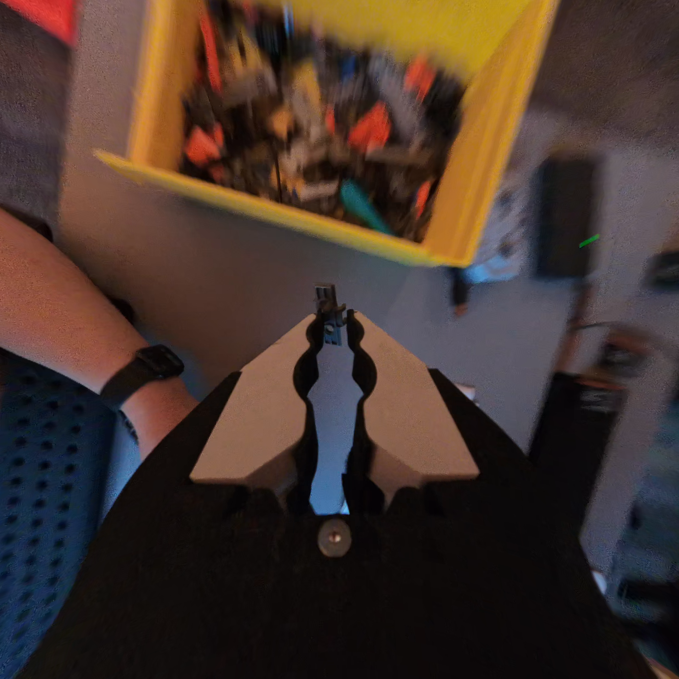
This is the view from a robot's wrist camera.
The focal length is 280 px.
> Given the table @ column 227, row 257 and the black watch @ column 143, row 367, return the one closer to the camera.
The black watch
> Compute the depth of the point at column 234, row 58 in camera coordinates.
27.4 centimetres
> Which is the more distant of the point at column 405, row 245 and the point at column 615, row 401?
The point at column 615, row 401
